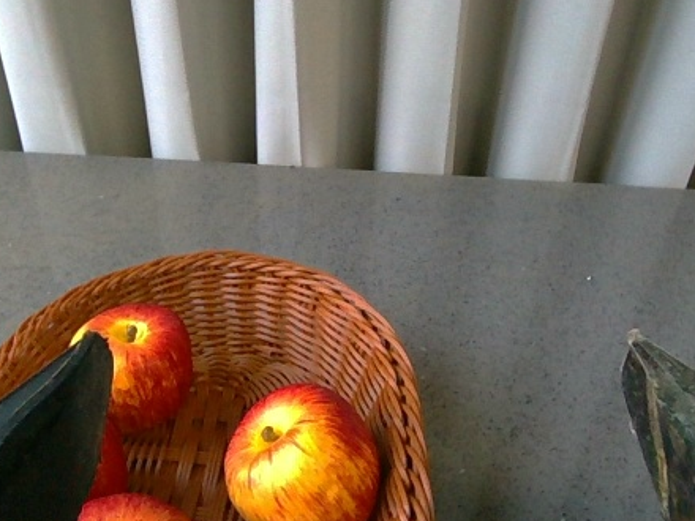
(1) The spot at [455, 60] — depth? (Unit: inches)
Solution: Roughly 23.4 in.
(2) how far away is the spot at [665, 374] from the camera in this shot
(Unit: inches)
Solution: About 3.6 in.
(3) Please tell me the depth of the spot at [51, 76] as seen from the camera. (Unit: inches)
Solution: Approximately 24.1 in.
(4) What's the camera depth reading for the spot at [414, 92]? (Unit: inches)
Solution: 24.4 in.
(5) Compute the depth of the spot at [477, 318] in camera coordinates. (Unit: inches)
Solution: 19.4 in or so.
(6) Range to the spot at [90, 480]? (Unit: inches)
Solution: 3.6 in or so.
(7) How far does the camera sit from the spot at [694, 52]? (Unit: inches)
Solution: Approximately 23.0 in.
